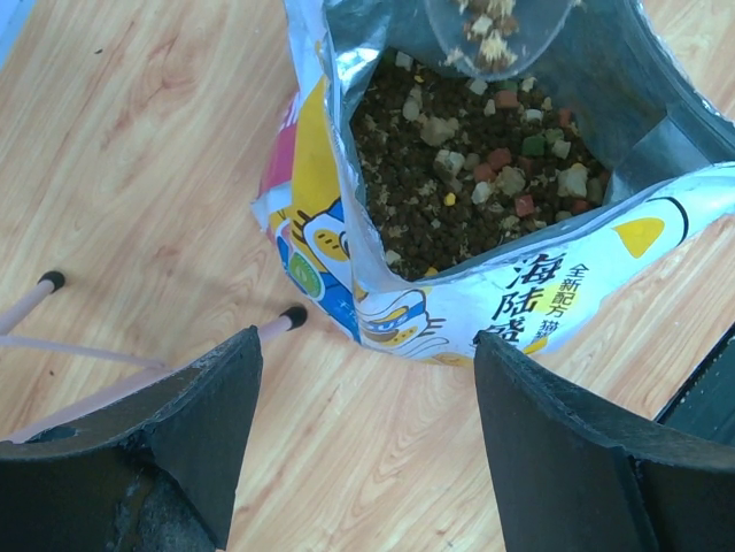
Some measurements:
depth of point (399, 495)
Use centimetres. 47.9cm.
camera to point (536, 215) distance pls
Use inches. 13.1in.
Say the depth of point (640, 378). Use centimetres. 44.2cm.
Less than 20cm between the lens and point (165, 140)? No.
